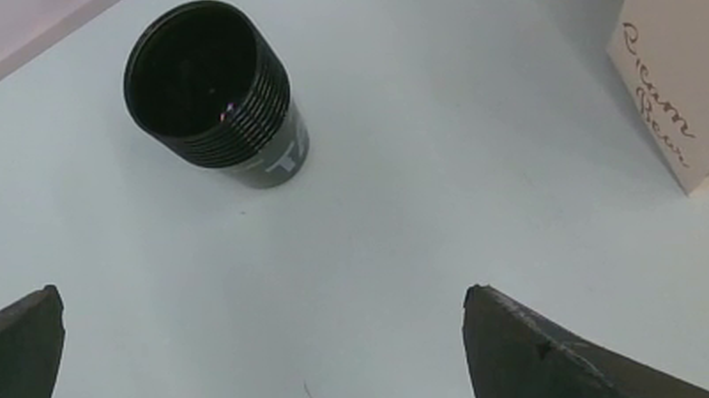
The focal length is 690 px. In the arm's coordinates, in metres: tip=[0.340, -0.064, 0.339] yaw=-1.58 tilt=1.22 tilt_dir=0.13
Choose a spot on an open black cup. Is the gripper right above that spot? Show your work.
Open black cup: pixel (213, 92)
Spot straight below the gripper: (442, 396)
Offset right in the picture ≈ -0.127 m
Offset up in the picture ≈ 0.198 m
Picture right, in the arm's axes = (cos(yaw), sin(yaw)) = (cos(-1.58), sin(-1.58)) = (-0.009, -1.000)
Picture up, in the arm's axes = (-sin(yaw), cos(yaw)) = (1.000, -0.009)
Move = offset right × picture right + offset up × picture up = -0.127 × (-0.009, -1.000) + 0.198 × (1.000, -0.009) = (0.199, 0.125) m
New position = tip + move = (0.340, -0.064) + (0.199, 0.125) = (0.539, 0.061) m
Distance to move = √(0.199² + 0.125²) = 0.235 m
Lined up (within 0.02 m)? 0.235 ≥ 0.02, so no
